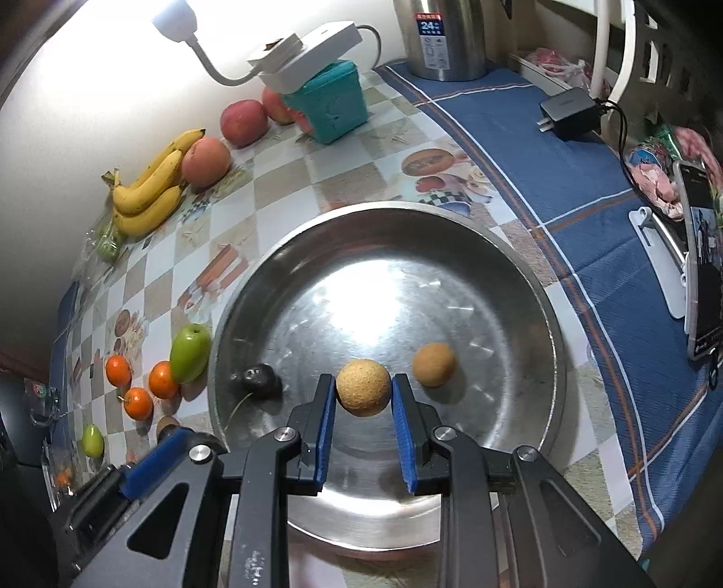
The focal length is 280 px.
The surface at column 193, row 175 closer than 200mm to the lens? no
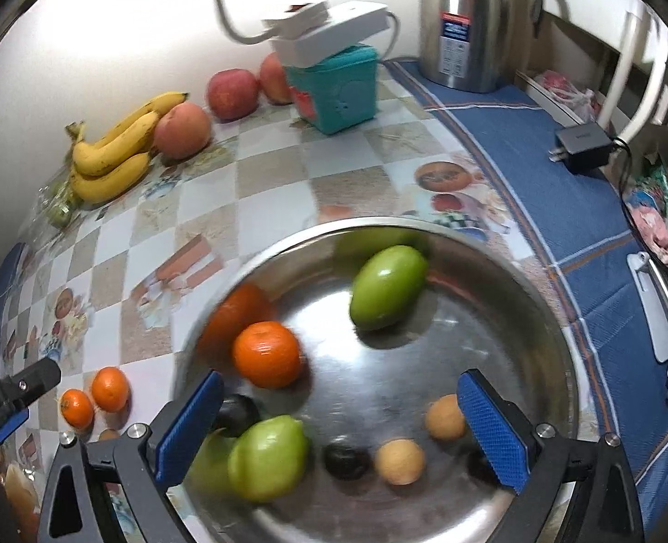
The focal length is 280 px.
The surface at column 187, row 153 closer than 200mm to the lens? no
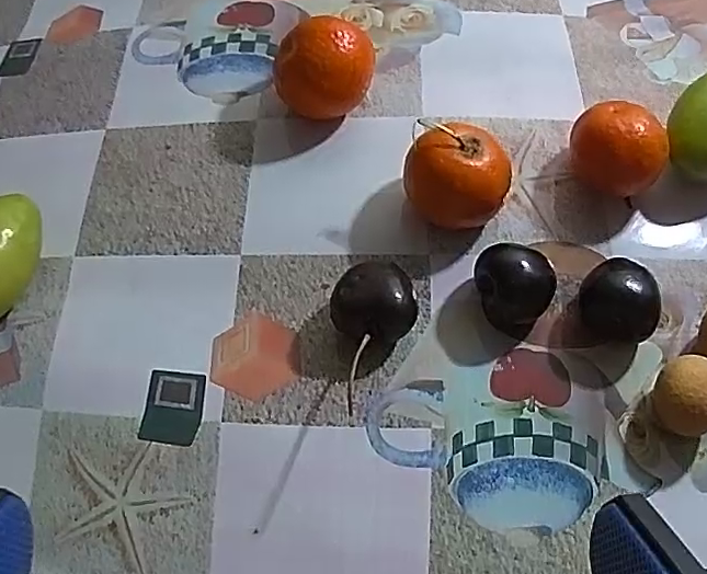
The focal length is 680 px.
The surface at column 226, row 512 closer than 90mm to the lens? no
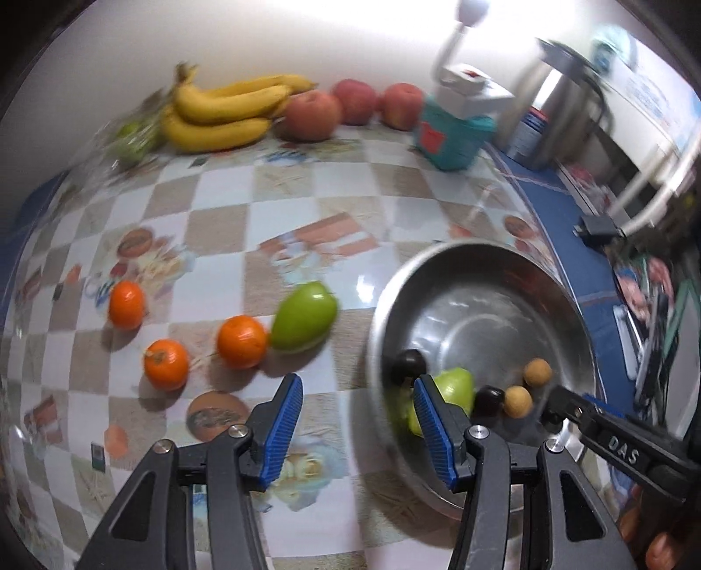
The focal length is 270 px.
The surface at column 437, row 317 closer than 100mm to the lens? no
